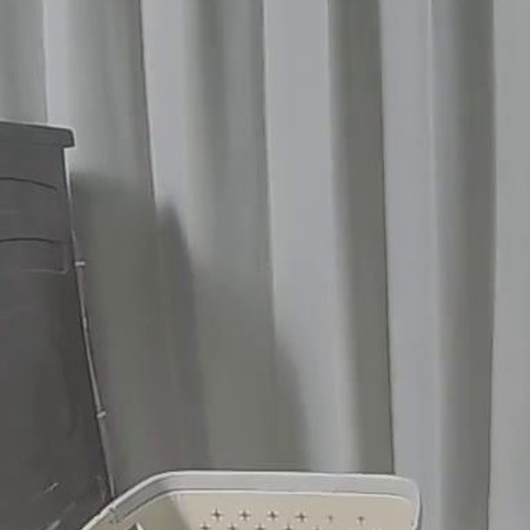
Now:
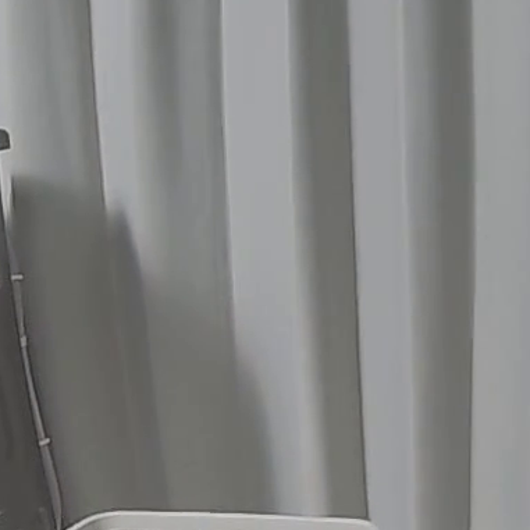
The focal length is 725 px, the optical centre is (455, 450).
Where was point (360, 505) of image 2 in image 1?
[392, 472]
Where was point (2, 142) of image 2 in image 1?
[67, 140]
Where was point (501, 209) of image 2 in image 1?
[519, 206]
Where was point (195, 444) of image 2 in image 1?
[237, 419]
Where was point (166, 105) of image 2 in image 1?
[215, 108]
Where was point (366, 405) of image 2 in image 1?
[395, 384]
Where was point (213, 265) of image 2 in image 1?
[256, 255]
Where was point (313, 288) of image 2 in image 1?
[349, 276]
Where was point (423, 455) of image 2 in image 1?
[448, 429]
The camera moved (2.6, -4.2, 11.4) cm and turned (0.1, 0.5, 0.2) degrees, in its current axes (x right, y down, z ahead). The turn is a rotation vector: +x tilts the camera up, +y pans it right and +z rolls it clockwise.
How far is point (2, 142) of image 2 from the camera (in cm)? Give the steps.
In image 1: (67, 140)
Lens distortion: too large to triangulate
Depth by eye ≈ 87.5 cm
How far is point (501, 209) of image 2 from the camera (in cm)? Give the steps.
In image 1: (519, 206)
Lens distortion: too large to triangulate
Depth by eye ≈ 107.6 cm
